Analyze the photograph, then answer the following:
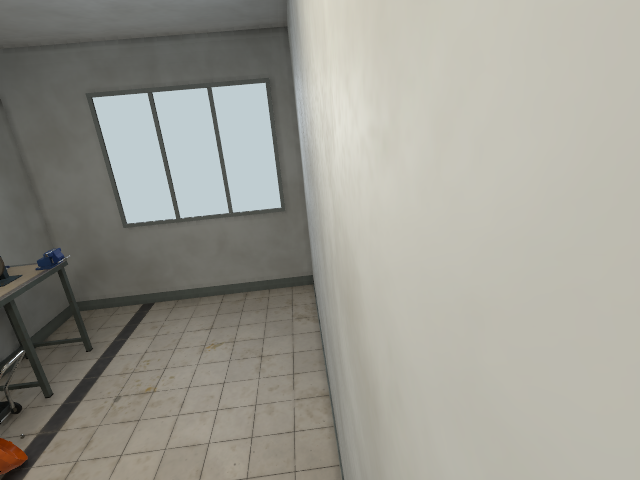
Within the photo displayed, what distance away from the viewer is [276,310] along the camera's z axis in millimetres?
3647

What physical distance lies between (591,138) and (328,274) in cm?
115.2

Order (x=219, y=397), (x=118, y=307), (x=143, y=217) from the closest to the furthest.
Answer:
(x=219, y=397) → (x=143, y=217) → (x=118, y=307)

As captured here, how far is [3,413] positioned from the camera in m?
2.409

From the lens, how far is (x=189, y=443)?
2.182 m

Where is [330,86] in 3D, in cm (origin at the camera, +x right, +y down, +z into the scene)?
(1.9, -27.0, 61.4)

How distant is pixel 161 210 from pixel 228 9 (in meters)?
2.055

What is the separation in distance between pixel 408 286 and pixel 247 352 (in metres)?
2.976

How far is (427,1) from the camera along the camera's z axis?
0.598 ft

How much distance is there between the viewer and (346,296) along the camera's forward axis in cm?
72.6

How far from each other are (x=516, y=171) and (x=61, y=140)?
4338 mm

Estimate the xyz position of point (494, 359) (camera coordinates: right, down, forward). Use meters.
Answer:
(0.077, 0.053, 0.154)

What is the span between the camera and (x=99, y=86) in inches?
130.76

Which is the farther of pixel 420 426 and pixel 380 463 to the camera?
pixel 380 463

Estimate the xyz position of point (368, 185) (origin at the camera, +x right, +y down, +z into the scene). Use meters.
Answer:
(0.053, -0.060, 0.382)

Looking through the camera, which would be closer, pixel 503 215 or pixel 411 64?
pixel 503 215

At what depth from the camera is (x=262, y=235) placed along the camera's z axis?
3921mm

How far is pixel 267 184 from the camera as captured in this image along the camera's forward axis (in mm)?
3740

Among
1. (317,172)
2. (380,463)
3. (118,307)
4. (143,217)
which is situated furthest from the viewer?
(118,307)

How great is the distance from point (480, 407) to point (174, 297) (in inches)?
169.87

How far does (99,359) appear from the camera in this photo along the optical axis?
3.102m

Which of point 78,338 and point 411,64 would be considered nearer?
point 411,64

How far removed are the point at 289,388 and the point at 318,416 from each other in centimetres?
34.8
